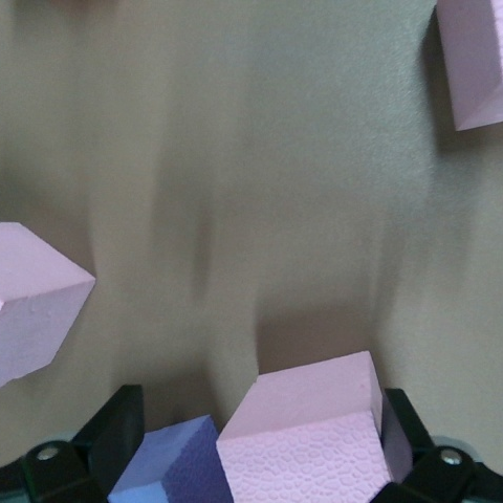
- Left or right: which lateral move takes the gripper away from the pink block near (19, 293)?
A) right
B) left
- A) right
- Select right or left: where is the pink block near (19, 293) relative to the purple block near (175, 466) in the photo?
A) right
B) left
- B) left
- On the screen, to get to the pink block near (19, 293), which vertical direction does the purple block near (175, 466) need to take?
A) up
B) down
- A) up
